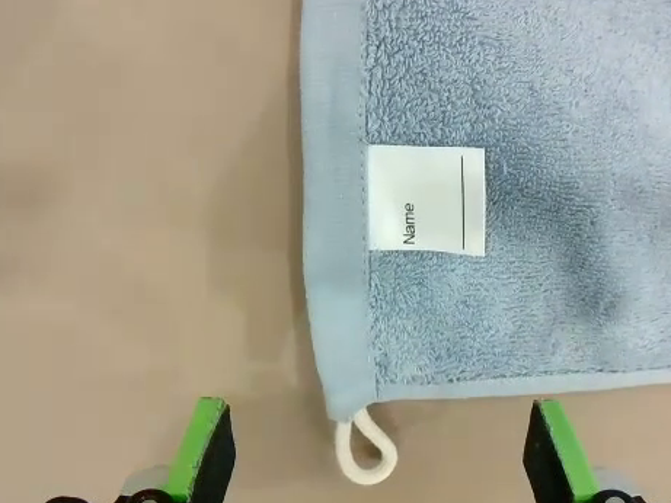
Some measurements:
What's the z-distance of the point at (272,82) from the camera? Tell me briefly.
Looks like 143 millimeters.

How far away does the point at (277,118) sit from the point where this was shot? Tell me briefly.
145 millimeters, roughly.

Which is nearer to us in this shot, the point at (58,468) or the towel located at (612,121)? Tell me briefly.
the towel located at (612,121)

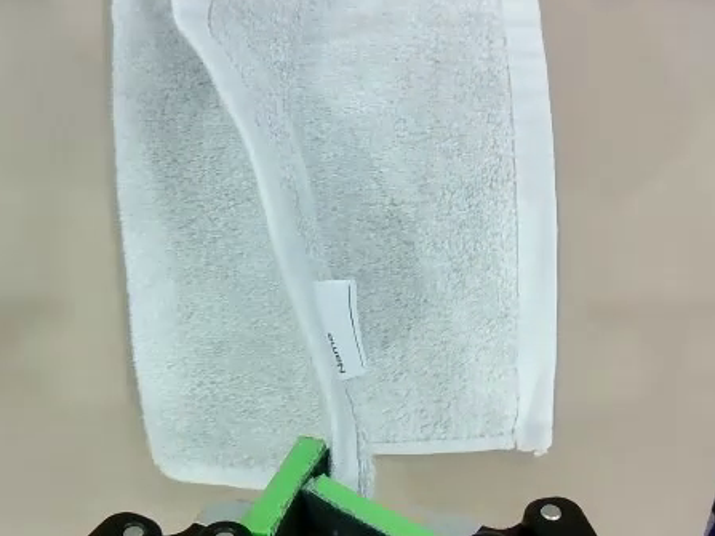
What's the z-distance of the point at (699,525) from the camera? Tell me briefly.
Looks like 258 millimeters.

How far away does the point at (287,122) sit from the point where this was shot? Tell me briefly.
239 millimeters, roughly.

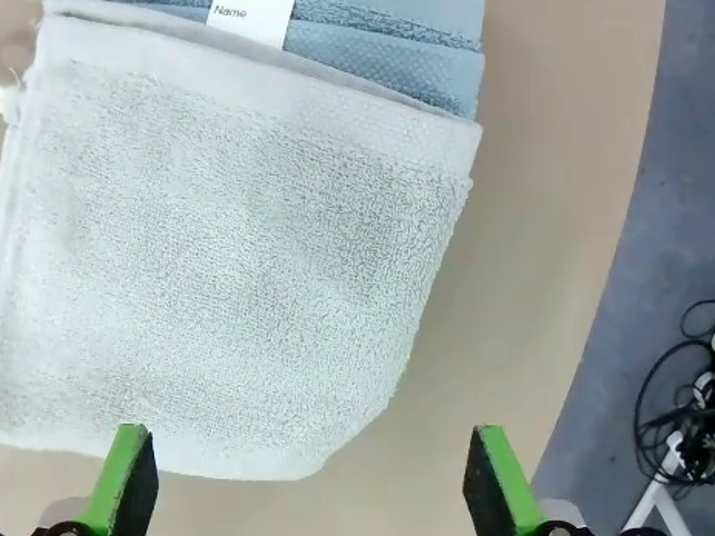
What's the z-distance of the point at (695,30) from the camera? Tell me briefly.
Looks like 1015 millimeters.

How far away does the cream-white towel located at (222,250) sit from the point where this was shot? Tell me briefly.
211 millimeters, roughly.

